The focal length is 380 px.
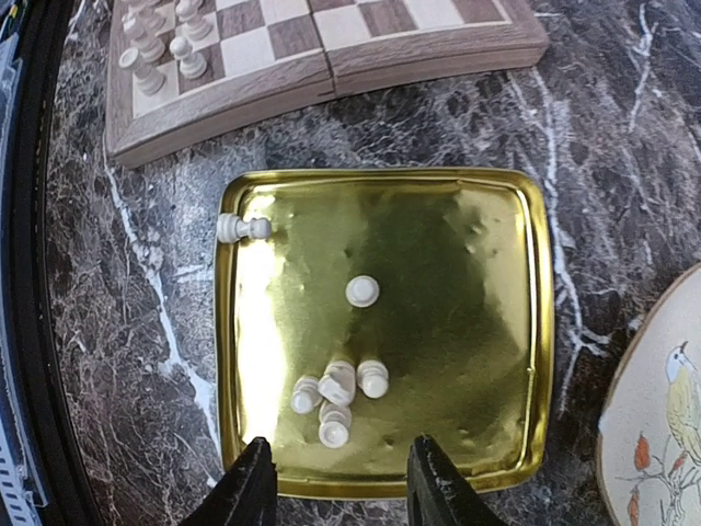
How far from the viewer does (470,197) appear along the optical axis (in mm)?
196

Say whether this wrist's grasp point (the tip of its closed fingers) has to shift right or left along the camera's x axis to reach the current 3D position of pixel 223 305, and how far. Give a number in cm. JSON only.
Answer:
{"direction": "left", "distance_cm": 6.3}

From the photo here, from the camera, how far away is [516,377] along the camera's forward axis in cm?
18.4

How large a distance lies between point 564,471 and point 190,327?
24.0 centimetres

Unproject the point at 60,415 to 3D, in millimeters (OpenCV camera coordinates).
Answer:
(-196, 106, 197)

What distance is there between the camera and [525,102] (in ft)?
0.67

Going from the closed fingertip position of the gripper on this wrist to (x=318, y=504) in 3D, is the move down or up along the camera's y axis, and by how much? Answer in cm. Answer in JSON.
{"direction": "down", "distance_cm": 8.5}

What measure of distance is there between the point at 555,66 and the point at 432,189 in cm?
14.0

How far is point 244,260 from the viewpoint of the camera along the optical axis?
20.0cm

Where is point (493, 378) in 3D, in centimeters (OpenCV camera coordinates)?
(8.2, 6.2, 18.5)

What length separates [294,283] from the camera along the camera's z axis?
197 millimetres

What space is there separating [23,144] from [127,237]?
0.525 feet

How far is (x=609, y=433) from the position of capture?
15.6 cm

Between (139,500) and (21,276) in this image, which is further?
(21,276)

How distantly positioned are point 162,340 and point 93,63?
9.19 inches

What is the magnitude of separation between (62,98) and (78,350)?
0.20 metres

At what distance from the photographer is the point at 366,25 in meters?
0.19

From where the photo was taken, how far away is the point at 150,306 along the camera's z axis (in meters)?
0.20

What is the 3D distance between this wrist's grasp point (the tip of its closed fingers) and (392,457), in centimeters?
10.7

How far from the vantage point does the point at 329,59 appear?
0.614 feet

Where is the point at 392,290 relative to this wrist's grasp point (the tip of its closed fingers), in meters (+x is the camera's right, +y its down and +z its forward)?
(0.027, -0.038, 0.100)

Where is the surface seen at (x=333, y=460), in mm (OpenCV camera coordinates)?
(-4, 106, 184)

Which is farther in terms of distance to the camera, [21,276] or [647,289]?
[21,276]

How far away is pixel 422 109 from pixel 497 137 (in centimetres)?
4.9

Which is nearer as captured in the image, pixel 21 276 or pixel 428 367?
pixel 428 367
